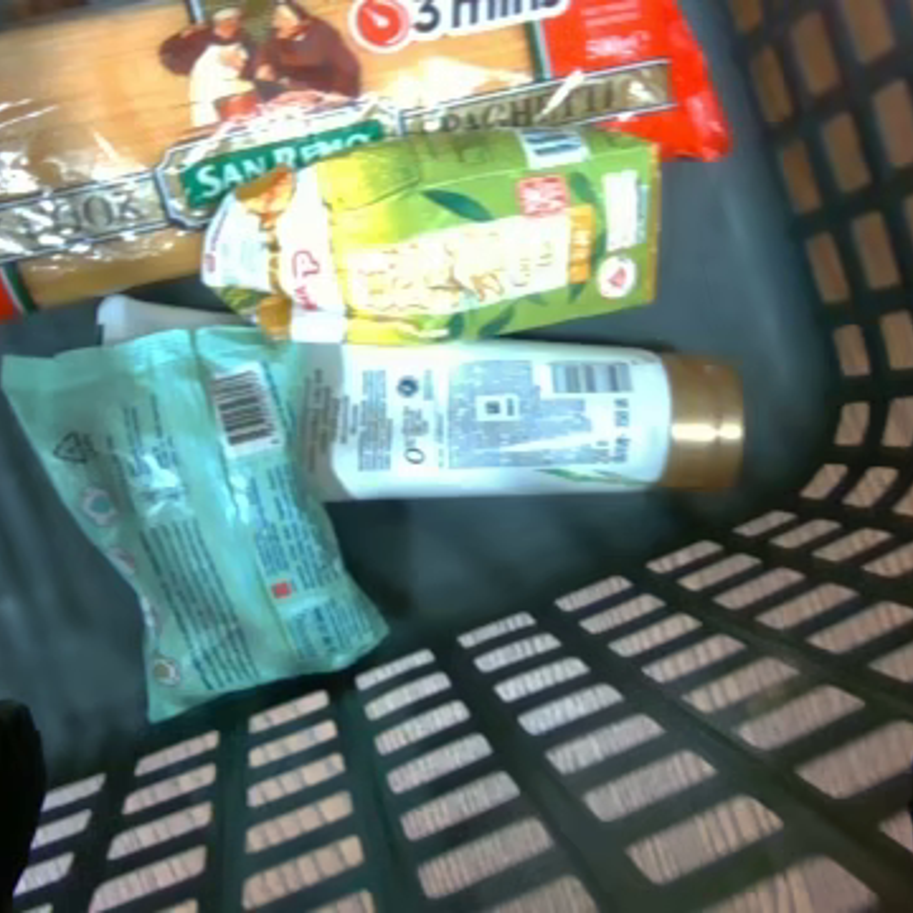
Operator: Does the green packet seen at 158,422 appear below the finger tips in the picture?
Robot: no
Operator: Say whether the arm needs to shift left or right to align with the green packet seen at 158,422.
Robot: left
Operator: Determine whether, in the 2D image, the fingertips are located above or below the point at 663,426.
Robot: below
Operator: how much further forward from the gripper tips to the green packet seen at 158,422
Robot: 13.5 centimeters
